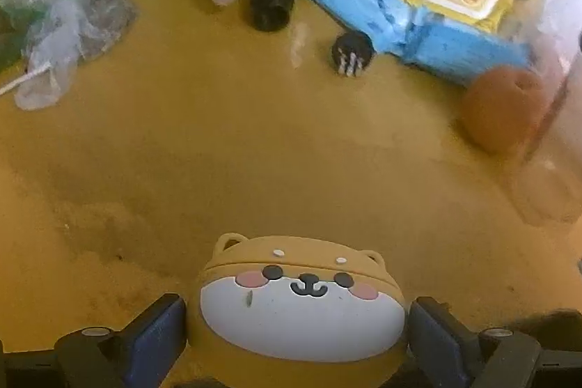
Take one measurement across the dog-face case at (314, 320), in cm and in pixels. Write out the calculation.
True size ~ 5.7 cm
Endpoints: (189, 306), (404, 330)
Size in the image = sqrt((404 - 189)**2 + (330 - 306)**2) = 216 px
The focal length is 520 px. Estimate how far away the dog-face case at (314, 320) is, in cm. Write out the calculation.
Distance = focal length * true size / size in the image = 520 * 5.7 / 216 = 13.7 cm
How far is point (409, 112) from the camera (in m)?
0.46
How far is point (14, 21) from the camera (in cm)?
42.0
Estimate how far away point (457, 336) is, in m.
0.10
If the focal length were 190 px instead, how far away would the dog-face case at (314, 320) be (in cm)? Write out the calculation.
Distance = focal length * true size / size in the image = 190 * 5.7 / 216 = 5.0 cm
